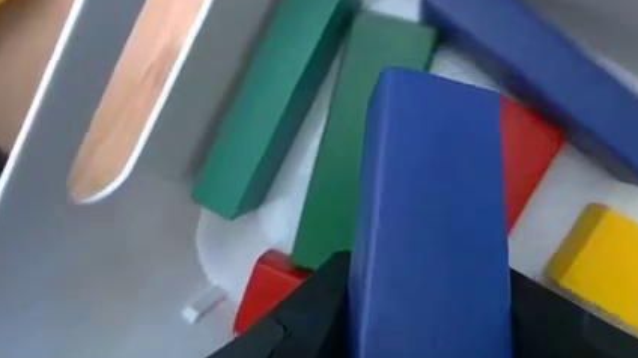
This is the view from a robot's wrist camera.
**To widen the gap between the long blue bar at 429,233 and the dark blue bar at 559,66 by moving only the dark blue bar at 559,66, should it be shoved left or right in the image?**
right

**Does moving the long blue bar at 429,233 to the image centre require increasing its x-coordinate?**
no

